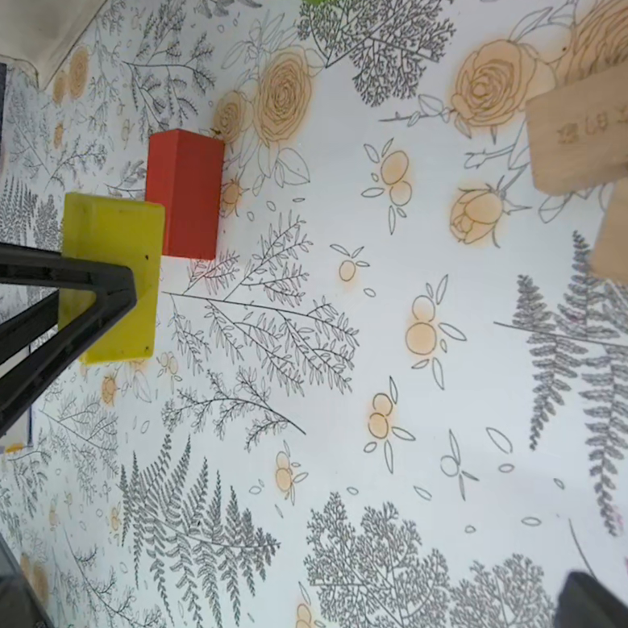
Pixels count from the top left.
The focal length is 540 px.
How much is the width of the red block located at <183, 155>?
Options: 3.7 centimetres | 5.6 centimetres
3.7 centimetres
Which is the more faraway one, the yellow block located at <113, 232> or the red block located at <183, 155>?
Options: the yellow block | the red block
the red block
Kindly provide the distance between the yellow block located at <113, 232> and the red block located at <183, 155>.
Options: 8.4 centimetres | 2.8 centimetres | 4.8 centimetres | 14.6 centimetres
8.4 centimetres
